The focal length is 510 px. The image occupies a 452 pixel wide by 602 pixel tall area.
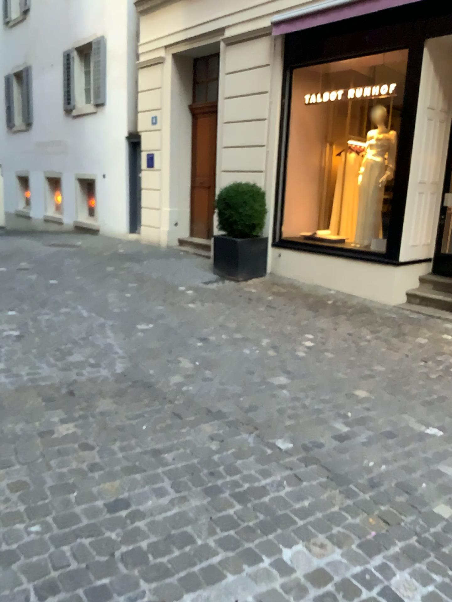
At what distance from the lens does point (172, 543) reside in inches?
75.3

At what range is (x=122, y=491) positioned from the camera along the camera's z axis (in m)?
2.19

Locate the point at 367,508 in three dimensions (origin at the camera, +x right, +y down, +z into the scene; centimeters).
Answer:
(64, 97, 230)

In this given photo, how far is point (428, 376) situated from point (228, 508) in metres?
2.71

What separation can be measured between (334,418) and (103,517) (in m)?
1.70

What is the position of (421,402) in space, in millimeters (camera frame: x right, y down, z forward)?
(1428, 784, 3686)

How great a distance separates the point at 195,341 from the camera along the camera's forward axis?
4562 millimetres

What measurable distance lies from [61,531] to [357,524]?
122 cm

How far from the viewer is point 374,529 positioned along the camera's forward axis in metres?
2.15

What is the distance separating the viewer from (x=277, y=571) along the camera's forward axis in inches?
72.4

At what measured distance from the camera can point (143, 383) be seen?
11.4 ft

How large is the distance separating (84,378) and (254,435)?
4.10ft

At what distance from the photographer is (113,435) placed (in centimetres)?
268

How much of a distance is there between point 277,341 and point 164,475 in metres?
2.64

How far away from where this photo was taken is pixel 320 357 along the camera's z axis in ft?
14.7

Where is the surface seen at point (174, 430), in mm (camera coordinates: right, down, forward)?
(-283, 758, 2822)

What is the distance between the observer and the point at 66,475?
2.27m

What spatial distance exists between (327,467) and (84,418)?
134cm
